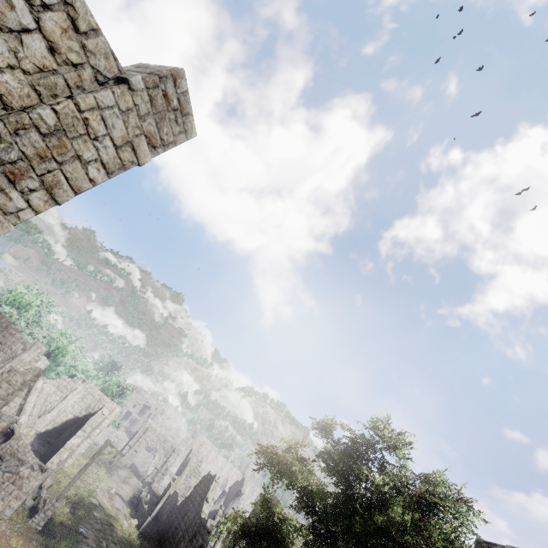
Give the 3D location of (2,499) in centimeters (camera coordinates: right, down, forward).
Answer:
(-1401, 1163, 1412)

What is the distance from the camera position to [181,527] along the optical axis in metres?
23.8

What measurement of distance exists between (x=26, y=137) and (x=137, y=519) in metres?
35.3

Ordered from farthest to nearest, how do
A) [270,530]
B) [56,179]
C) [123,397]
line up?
[123,397], [270,530], [56,179]

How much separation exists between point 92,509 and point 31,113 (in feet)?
96.5

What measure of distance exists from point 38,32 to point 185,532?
3120 cm

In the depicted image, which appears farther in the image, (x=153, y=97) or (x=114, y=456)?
(x=114, y=456)

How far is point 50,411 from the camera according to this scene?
1192 inches

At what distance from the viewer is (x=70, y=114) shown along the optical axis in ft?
13.9

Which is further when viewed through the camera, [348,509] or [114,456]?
[114,456]

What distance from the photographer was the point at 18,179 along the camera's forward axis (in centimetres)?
402

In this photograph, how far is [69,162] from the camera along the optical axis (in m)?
4.47

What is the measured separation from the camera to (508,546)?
6684 mm

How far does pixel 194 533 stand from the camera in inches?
832

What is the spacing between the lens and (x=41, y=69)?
396 centimetres

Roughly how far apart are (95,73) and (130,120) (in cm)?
77

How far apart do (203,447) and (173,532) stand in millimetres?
54670

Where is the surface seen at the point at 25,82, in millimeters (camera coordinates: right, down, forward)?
(-3520, -2708, 3877)

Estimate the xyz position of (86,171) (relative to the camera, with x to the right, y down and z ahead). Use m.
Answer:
(-3.24, -1.77, 4.73)

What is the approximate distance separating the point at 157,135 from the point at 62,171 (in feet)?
6.40

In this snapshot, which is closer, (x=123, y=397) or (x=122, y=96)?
(x=122, y=96)

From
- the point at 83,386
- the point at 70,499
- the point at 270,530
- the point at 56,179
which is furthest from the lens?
the point at 83,386

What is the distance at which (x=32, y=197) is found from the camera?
13.9ft
